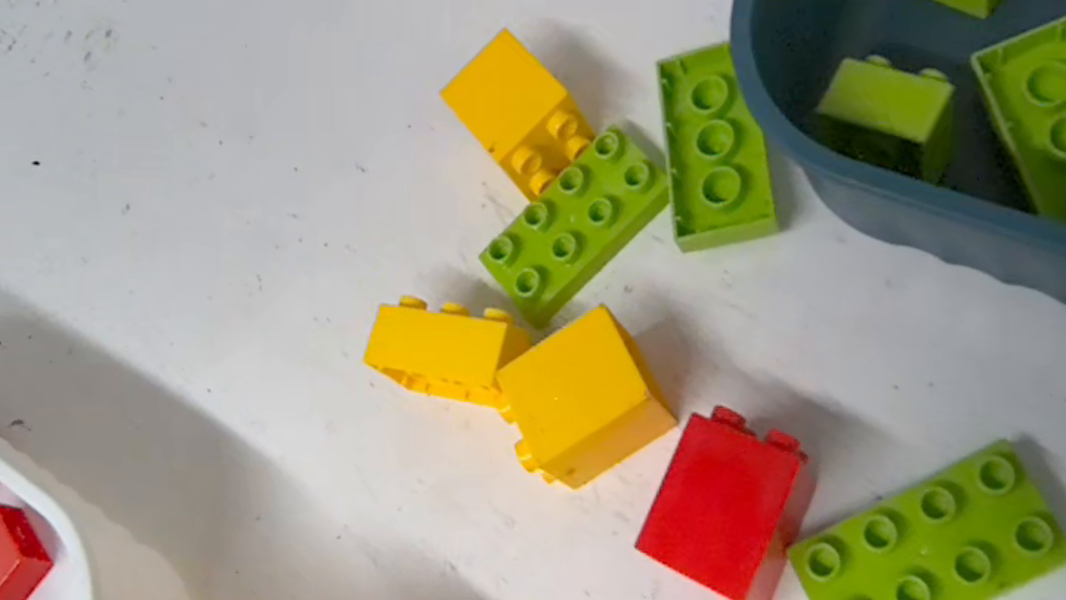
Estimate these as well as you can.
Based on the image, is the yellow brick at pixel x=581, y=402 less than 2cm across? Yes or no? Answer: no
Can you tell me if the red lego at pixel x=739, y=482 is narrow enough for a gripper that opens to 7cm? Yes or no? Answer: yes
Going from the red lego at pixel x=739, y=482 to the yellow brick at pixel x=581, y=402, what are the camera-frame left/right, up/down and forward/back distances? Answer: left: 3.9cm / up: 1.7cm / forward: 2.5cm
